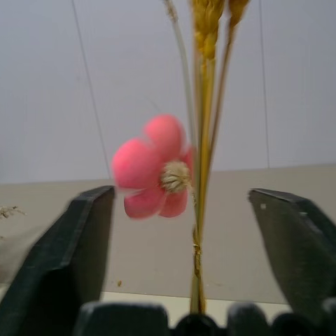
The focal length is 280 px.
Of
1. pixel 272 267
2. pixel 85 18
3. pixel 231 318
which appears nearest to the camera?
pixel 231 318

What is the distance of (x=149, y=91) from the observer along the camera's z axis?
665 mm

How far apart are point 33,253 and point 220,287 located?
27.0 centimetres

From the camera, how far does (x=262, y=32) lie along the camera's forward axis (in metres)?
0.56

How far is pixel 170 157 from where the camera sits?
13.0 cm

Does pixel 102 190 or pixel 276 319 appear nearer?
pixel 276 319

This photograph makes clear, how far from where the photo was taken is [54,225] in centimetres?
6.7

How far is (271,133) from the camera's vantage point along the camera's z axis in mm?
615

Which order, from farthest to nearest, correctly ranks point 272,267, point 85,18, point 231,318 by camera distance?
1. point 85,18
2. point 272,267
3. point 231,318

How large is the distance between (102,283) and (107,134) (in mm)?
676

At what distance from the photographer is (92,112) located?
723 millimetres

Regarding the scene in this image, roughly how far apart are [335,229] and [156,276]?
11.25 inches

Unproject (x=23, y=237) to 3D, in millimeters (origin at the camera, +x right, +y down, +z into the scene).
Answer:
(-250, 121, 467)

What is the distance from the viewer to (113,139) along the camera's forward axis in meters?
0.73

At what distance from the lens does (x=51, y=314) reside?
0.06 m

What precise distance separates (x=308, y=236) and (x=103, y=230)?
0.187 feet

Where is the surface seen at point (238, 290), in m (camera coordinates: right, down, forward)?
(0.073, 0.127, 0.285)

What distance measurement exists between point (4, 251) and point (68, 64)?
1.563ft

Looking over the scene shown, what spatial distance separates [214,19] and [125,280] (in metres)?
0.31

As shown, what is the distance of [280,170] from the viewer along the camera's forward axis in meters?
0.61

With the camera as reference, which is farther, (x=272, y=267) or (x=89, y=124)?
(x=89, y=124)

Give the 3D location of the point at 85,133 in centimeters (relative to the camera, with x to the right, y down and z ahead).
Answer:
(-22.5, -9.5, 74.5)
